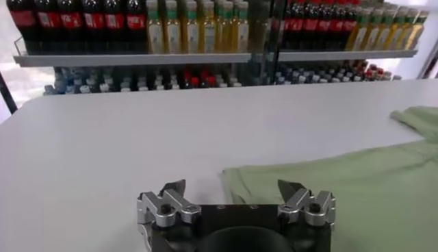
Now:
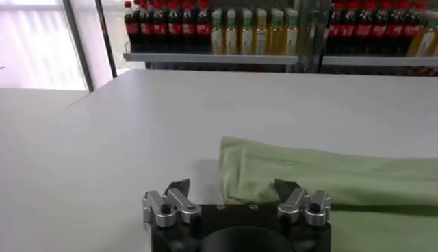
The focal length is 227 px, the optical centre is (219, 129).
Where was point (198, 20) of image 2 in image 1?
[129, 10]
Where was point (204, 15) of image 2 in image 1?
[135, 3]
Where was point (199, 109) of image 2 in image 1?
[196, 178]
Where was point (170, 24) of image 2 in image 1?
[86, 14]
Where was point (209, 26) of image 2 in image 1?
[143, 18]
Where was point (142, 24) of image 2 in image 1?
[42, 14]
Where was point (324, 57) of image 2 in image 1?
[280, 53]
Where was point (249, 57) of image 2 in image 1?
[197, 56]
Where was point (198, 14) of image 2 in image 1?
[127, 1]
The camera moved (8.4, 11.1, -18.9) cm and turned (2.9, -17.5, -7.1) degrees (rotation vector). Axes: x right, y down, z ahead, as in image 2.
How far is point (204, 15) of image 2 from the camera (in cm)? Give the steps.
Same point in image 1: (135, 3)
Lens distortion: small
Without the rotation = (135, 3) rotated by (-2.9, 17.5, 7.1) degrees = (223, 19)
Disparity in x = 223 - 204 = 19 px
Pixels from centre = 223 - 219 = 4 px
Depth = (focal length × move right - pixels from centre × move ahead) / disparity = (227 × 8.4 - 4 × (-18.9)) / 19 = (1906.8 - (-75.6)) / 19 = 1982.4 / 19 = 104.3 cm
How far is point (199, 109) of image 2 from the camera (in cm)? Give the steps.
Same point in image 1: (196, 178)
Lens distortion: small
Without the rotation = (196, 178) rotated by (-2.9, 17.5, 7.1) degrees = (259, 192)
Disparity in y = 192 - 109 = 83 px
Pixels from centre = 192 - 129 = 63 px
Depth = (focal length × move down - pixels from centre × move ahead) / disparity = (227 × 11.1 - 63 × (-18.9)) / 83 = (2519.7 - (-1190.7)) / 83 = 3710.4 / 83 = 44.7 cm
